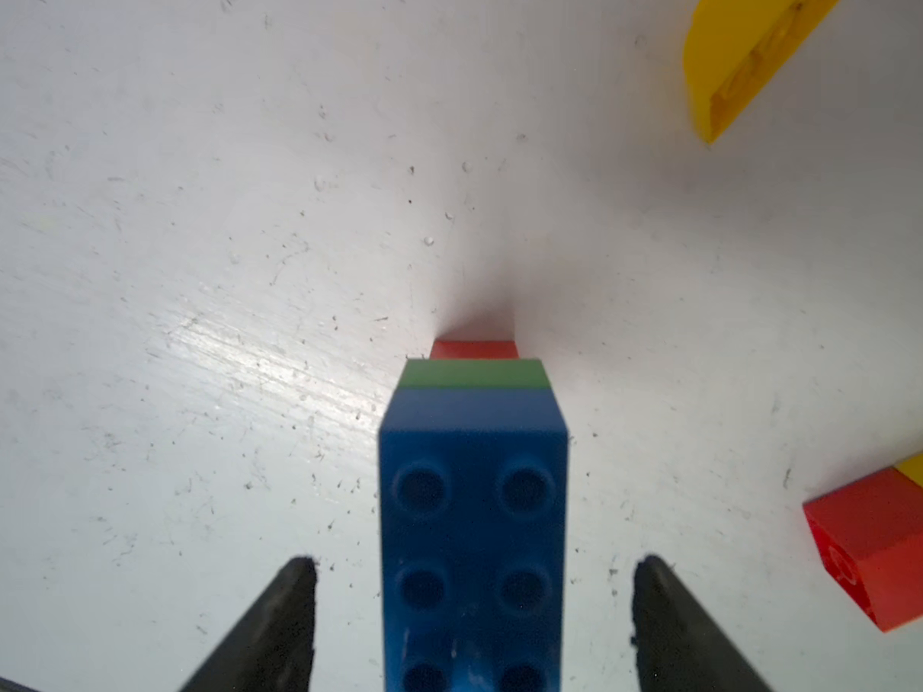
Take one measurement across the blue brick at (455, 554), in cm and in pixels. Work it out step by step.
Physical span ≈ 3.0 cm
Edge pixels: (381, 554), (564, 554)
Span in pixels = 564 - 381 = 183 px
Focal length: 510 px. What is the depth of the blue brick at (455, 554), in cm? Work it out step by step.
Depth = focal length * physical span / span in pixels = 510 * 3.0 / 183 = 8.4 cm
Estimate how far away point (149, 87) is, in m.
0.180
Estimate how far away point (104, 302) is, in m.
0.196
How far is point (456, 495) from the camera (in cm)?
8.4
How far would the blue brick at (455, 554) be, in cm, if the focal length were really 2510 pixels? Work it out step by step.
Depth = focal length * physical span / span in pixels = 2510 * 3.0 / 183 = 41.1 cm
